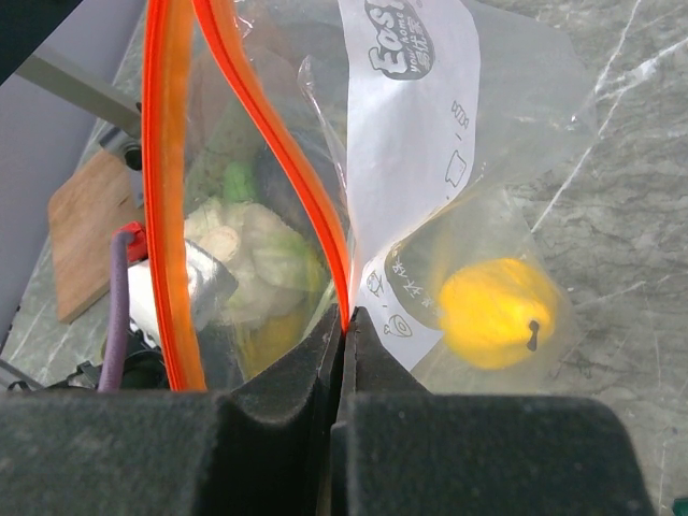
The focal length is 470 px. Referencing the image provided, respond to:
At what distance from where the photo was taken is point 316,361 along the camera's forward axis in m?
0.095

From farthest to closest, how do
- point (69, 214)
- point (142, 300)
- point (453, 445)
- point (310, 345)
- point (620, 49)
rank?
point (69, 214) > point (620, 49) > point (142, 300) > point (310, 345) > point (453, 445)

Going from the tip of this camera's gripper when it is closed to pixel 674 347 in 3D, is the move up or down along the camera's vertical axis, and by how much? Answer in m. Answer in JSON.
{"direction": "down", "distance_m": 0.039}

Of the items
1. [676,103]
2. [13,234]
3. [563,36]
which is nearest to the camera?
[676,103]

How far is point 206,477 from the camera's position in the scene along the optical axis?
0.033 meters

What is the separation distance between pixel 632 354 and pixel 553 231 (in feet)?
0.333

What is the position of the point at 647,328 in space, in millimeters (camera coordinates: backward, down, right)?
(-296, 46, 200)

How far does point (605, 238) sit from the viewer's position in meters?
0.325

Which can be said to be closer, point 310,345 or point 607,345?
point 310,345

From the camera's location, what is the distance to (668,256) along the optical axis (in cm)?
30.2

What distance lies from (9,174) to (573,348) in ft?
2.593

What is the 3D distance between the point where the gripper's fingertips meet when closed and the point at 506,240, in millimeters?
244

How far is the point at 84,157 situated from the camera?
0.771m

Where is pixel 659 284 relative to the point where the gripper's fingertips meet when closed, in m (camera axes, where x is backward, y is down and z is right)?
(-0.150, 0.000, 0.210)

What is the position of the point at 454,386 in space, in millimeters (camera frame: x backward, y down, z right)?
(-345, 96, 82)

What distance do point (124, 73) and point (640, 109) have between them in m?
0.724

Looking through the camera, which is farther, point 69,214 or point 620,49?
point 69,214

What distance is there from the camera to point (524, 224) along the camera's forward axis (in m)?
0.358

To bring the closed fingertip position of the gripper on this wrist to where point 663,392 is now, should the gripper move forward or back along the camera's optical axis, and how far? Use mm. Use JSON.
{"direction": "forward", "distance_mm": 133}

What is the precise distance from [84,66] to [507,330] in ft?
2.589

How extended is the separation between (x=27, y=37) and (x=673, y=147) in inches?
16.75

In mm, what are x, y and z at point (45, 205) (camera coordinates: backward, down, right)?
(-760, -83, -475)

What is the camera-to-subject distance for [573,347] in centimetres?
31.6

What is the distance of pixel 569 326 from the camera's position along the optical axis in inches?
12.63

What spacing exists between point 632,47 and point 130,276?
403 millimetres

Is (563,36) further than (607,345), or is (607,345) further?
(563,36)

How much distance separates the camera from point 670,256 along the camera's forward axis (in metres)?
0.301
